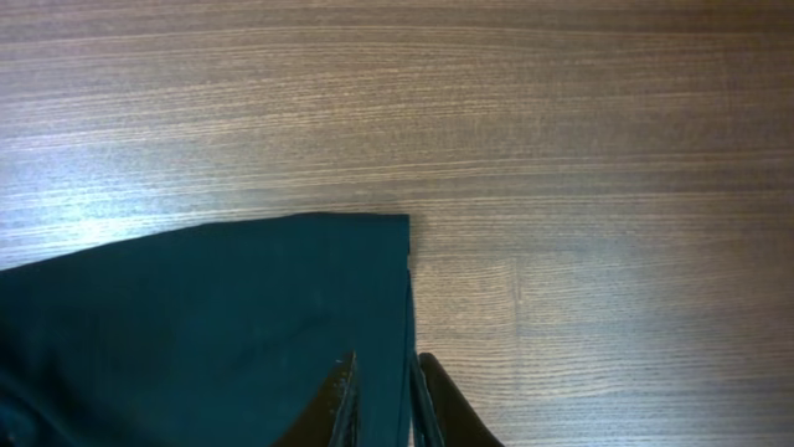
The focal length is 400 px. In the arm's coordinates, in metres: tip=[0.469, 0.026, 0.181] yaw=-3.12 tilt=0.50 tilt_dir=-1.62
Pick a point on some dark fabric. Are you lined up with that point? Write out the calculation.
Dark fabric: at (178, 330)
Spot straight below the gripper: (383, 291)
Gap right in the picture ≈ -0.143 m
Gap up in the picture ≈ -0.029 m
Picture right, in the arm's axes = (cos(yaw), sin(yaw)) = (cos(-3.12), sin(-3.12)) = (-1.000, -0.022)
Picture up, in the arm's axes = (-sin(yaw), cos(yaw)) = (0.022, -1.000)
Move = gap right × picture right + gap up × picture up = -0.143 × (-1.000, -0.022) + (-0.029) × (0.022, -1.000) = (0.142, 0.032) m
Goal = tip + move = (0.469, 0.026) + (0.142, 0.032) = (0.611, 0.058) m
Length of the move = √(0.142² + 0.032²) = 0.146 m
Lined up (within 0.02 m)? 0.146 ≥ 0.02, so no
